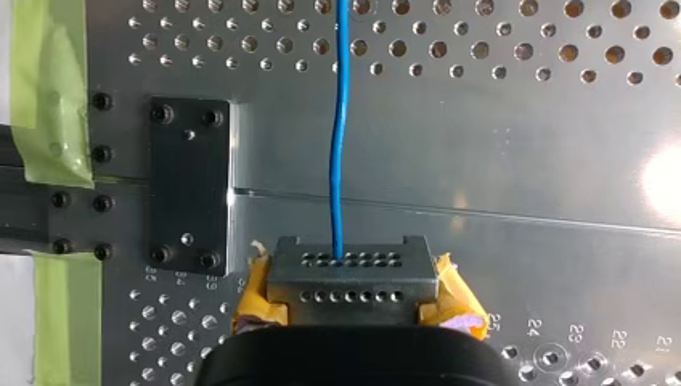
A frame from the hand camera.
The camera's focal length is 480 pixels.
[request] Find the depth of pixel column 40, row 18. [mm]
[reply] 284 mm
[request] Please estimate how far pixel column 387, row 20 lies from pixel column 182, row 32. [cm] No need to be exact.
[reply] 11 cm
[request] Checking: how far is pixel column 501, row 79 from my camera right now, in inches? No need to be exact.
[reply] 9 in
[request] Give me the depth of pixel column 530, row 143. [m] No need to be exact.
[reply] 0.24 m
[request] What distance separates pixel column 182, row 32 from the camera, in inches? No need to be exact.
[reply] 11 in
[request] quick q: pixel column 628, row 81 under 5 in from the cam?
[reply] no
